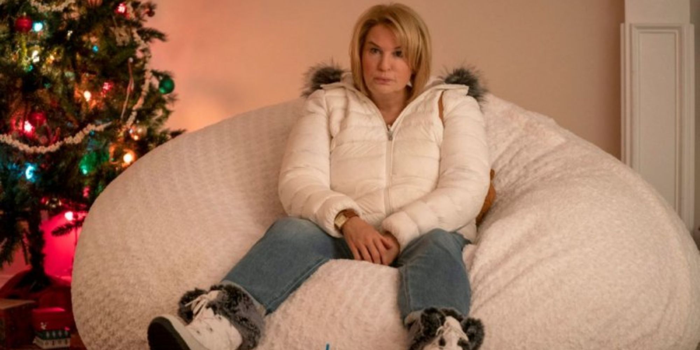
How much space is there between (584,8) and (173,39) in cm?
198

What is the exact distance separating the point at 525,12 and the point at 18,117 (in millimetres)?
1945

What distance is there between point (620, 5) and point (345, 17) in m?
1.16

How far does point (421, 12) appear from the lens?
12.3 feet

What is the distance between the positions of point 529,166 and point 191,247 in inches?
36.5

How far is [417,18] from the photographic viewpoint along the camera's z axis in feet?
7.54

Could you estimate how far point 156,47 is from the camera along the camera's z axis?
174 inches

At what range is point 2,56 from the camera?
10.1ft

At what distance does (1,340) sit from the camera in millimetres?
3021

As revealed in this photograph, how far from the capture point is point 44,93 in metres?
3.12

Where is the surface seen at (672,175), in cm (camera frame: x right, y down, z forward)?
(118, 0, 331)

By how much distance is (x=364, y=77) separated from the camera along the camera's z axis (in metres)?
2.35

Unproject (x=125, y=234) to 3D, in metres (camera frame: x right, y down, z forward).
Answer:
(-0.55, 0.15, 2.24)

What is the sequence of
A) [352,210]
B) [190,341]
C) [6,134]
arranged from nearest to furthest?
[190,341]
[352,210]
[6,134]

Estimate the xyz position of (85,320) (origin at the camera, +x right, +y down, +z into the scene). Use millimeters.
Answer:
(-629, 345, 2154)

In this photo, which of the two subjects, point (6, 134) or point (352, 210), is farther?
point (6, 134)

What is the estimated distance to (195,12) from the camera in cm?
432

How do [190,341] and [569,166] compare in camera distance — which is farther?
[569,166]

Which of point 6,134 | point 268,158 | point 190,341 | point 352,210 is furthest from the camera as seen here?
point 6,134

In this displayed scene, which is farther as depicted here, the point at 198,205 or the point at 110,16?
the point at 110,16

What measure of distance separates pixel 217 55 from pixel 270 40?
0.31 m

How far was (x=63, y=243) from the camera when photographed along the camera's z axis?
3.44 m

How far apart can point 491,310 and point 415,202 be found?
38 centimetres
